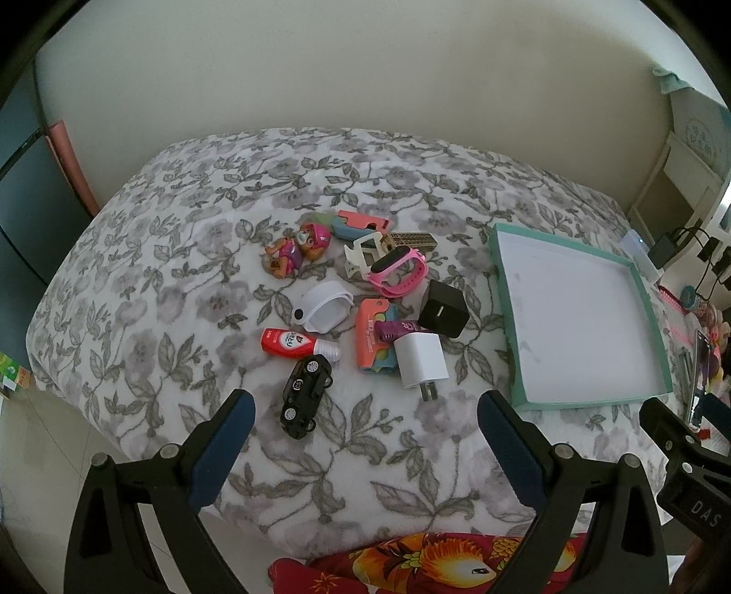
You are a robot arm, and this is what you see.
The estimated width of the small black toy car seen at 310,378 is 0.032 m.
